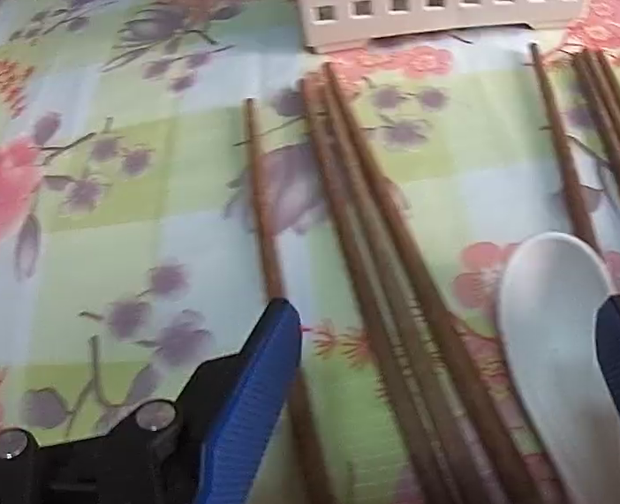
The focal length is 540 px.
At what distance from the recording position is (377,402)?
0.515 feet

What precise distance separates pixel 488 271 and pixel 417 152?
0.059m

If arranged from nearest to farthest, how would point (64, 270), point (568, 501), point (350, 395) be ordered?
1. point (568, 501)
2. point (350, 395)
3. point (64, 270)

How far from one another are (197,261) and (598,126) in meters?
0.167

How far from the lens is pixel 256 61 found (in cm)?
25.4

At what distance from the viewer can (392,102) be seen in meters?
0.223

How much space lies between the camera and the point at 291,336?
0.124 metres

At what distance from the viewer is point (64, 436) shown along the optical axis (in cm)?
16.7

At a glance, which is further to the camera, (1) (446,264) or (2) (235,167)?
(2) (235,167)

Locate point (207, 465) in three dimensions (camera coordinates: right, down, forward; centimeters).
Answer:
(-1.7, 3.3, 8.0)

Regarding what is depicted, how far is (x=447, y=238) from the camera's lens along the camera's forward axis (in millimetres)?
182

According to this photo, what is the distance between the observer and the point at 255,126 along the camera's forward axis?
8.81 inches

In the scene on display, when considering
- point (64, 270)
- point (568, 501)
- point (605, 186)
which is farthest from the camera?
point (64, 270)

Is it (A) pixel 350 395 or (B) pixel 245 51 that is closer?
(A) pixel 350 395

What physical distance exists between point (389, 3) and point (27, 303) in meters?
0.201

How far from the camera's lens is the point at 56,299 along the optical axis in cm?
19.8

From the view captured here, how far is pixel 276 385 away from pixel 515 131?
0.147 metres

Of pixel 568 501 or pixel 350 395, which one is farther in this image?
pixel 350 395

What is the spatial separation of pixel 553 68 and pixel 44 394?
0.252 metres

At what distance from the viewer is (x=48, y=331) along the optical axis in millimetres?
190

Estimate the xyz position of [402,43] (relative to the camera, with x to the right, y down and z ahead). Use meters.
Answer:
(0.042, -0.099, 0.244)

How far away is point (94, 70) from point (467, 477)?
268mm

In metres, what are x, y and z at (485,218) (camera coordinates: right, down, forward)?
(0.061, -0.011, 0.183)
